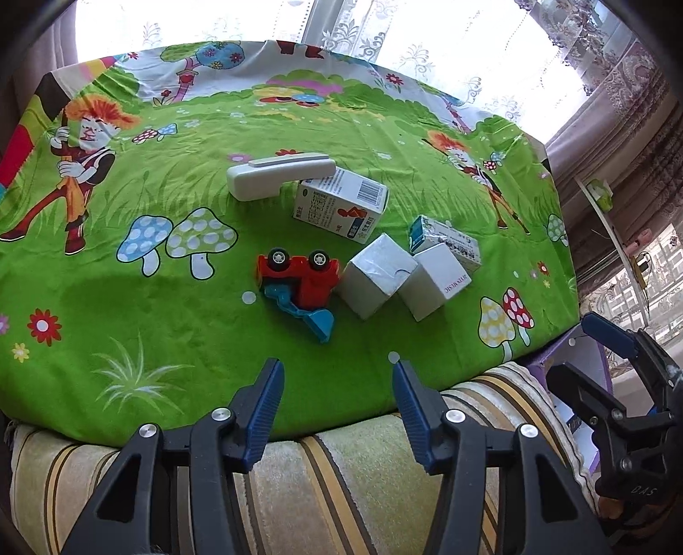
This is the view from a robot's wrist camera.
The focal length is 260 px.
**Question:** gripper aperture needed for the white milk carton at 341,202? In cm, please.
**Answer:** 6.7 centimeters.

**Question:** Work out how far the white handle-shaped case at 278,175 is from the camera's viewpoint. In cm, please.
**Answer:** 17.6 centimeters.

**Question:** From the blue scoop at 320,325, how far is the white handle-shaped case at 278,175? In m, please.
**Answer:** 0.112 meters.

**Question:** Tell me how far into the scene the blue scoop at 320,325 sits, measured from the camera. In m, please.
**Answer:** 0.166 meters.

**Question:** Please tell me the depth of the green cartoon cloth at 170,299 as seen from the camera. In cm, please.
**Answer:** 15.6 centimeters.

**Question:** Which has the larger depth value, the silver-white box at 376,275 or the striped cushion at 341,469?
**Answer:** The silver-white box.

